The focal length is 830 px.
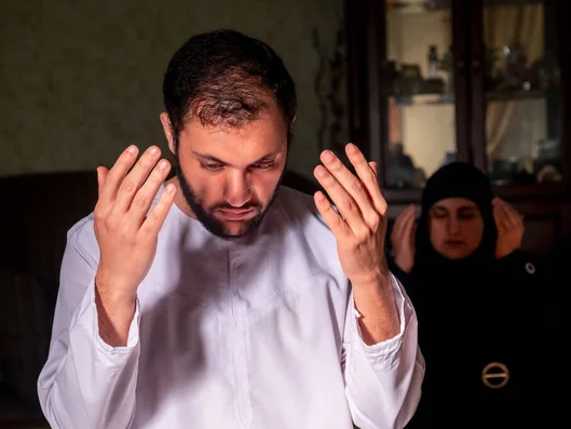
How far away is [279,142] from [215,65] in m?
0.14

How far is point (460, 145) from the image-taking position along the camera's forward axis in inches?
123

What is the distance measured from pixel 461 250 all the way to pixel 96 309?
1.39 metres

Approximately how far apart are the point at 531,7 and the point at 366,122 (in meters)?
0.77

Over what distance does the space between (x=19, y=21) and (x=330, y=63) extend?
1256 millimetres

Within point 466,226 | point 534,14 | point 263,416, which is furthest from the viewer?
point 534,14

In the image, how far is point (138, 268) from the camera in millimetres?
1034

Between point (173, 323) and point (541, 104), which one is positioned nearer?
point (173, 323)

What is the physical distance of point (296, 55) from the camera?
344cm

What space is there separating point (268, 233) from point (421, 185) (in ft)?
6.37

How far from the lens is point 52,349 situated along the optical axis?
47.3 inches

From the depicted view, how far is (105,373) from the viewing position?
1.06 meters

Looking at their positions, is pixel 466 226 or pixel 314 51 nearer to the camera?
pixel 466 226

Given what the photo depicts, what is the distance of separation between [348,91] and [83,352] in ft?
7.72

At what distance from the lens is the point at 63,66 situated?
3.29 meters

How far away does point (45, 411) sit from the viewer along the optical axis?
3.83ft

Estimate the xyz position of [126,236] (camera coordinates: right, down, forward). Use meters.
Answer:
(-0.20, 0.03, 1.02)

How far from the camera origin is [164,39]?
335 centimetres

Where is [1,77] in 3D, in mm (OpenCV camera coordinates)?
(-1121, -541, 3260)

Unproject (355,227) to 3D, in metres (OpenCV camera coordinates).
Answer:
(0.09, 0.02, 1.08)

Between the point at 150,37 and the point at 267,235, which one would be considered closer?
the point at 267,235

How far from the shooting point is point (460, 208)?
2.28 meters

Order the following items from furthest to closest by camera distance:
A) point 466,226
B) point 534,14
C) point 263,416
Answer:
point 534,14
point 466,226
point 263,416
